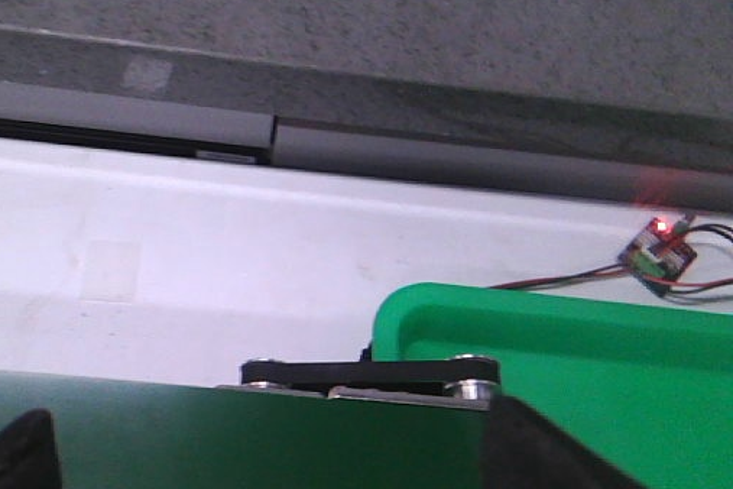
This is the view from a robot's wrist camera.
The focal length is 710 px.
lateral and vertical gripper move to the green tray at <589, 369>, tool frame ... Right: 17.9 centimeters; down: 12.9 centimeters.
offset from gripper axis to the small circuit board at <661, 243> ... Right: 24.2 centimeters; down: 7.5 centimeters.
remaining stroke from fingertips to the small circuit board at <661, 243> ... 33.0 centimeters.
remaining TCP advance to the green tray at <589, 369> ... 26.5 centimeters.
